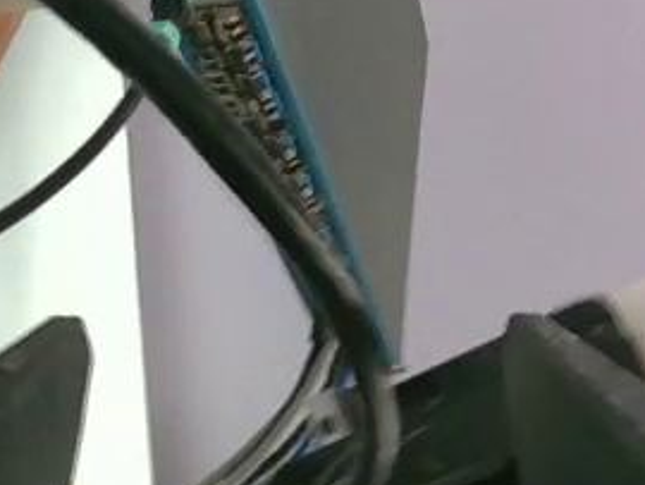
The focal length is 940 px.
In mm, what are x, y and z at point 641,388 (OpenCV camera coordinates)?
(37, 17, 111)

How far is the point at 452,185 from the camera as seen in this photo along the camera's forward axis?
34.75 inches

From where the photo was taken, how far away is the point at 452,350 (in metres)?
0.900

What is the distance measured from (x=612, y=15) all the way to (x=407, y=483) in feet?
2.308

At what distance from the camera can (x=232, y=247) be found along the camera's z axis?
3.089ft

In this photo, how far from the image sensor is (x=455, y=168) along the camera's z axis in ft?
2.888

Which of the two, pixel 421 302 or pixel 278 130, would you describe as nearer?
pixel 278 130

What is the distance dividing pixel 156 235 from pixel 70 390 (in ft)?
2.734

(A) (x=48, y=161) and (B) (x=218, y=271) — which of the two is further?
(B) (x=218, y=271)

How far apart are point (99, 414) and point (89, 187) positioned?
20.4 cm

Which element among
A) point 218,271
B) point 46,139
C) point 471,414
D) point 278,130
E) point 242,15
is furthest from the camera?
point 218,271

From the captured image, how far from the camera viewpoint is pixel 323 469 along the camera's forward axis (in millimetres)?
230

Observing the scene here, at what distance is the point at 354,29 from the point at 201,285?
486 mm

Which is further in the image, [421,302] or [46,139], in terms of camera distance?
[421,302]

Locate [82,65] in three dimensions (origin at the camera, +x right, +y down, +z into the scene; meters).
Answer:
(-0.214, -0.158, 0.824)

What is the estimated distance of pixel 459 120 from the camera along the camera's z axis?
2.871 ft

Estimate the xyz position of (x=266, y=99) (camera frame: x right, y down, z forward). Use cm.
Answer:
(-2.4, -6.1, 39.4)

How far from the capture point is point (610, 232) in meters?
0.853

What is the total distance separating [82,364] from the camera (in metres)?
0.140

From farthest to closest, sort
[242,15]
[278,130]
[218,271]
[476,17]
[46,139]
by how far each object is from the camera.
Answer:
1. [218,271]
2. [476,17]
3. [46,139]
4. [278,130]
5. [242,15]

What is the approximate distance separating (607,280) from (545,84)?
0.189m

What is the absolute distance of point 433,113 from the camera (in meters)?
0.880

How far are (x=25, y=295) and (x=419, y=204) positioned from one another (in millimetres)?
372
